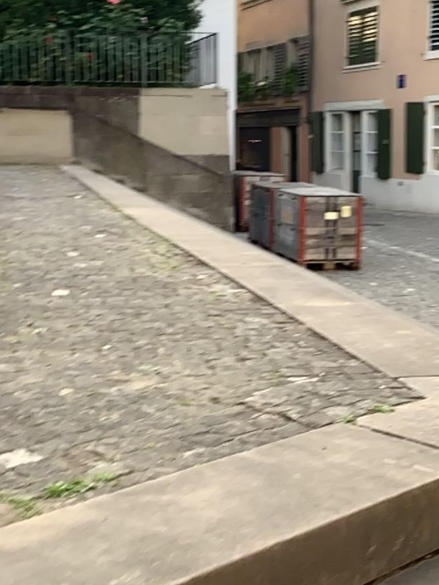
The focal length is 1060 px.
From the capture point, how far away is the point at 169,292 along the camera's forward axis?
3.89 metres

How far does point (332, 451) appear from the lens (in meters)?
2.14

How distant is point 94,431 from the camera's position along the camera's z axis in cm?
232

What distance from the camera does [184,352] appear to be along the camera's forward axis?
2992 millimetres

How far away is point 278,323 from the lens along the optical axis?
3406mm

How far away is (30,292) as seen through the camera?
3816mm
